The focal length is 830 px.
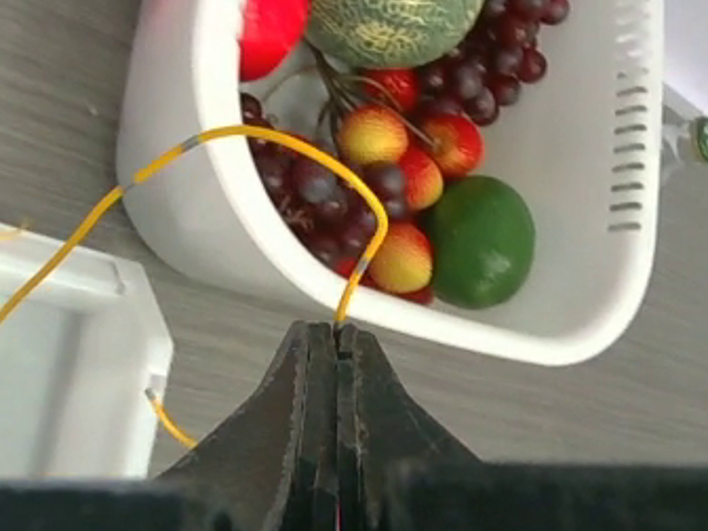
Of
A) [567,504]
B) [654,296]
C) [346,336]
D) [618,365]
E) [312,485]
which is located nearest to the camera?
[567,504]

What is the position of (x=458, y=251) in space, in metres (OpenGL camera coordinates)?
(0.056, 0.008, -0.449)

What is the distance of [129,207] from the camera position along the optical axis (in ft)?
1.303

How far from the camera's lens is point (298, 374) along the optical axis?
115 millimetres

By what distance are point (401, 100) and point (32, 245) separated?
0.780 feet

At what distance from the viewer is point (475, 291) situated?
447mm

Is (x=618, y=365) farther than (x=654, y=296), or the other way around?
(x=654, y=296)

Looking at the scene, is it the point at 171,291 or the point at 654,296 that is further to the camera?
the point at 654,296

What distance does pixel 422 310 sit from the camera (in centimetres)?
34.4

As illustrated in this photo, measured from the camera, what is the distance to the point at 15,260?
1.108ft

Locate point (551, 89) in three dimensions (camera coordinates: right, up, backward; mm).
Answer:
(122, 109, -509)

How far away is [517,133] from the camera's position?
519 mm

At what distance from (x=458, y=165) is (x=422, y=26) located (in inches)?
3.39

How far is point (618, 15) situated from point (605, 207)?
12.1 centimetres

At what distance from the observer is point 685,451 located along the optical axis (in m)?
0.734

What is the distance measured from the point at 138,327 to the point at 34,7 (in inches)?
6.74

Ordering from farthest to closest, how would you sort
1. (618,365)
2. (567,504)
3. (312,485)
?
(618,365), (312,485), (567,504)

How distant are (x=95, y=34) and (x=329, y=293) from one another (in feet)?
0.666

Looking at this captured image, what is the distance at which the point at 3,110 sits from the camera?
14.99 inches

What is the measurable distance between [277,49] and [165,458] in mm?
210

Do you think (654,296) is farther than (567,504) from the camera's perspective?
Yes

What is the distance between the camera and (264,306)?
46.4 cm

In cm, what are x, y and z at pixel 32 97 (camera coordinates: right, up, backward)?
(-15.3, 8.0, -39.0)
